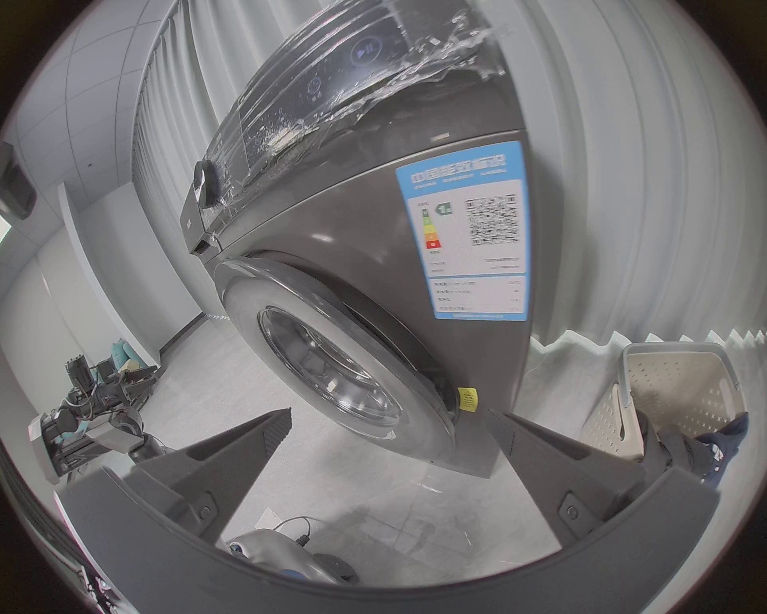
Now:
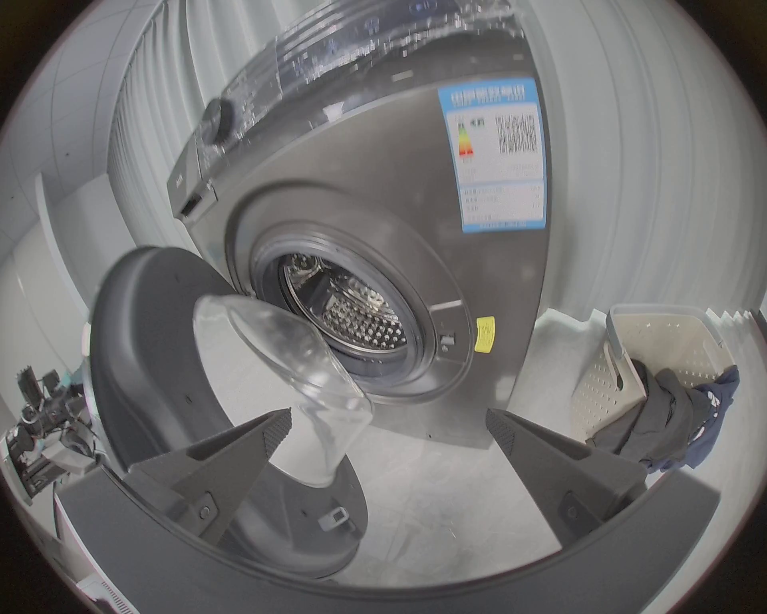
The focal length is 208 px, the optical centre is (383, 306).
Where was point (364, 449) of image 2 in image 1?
[369, 466]
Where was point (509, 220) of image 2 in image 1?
[484, 312]
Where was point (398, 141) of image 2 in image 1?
[362, 228]
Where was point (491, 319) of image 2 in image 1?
[473, 390]
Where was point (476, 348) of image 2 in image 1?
[461, 407]
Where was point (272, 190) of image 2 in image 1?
[263, 254]
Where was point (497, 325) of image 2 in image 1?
[479, 394]
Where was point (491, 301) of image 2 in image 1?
[470, 376]
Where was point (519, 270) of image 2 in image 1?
[497, 354]
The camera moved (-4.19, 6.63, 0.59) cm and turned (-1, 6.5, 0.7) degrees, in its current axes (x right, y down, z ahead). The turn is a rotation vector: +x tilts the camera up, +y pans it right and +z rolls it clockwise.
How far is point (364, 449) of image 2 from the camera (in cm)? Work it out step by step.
In image 1: (369, 466)
Lens distortion: too large to triangulate
Estimated depth ≈ 57.5 cm
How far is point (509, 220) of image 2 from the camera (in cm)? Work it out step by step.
In image 1: (484, 312)
Lens distortion: too large to triangulate
Estimated depth ≈ 13.8 cm
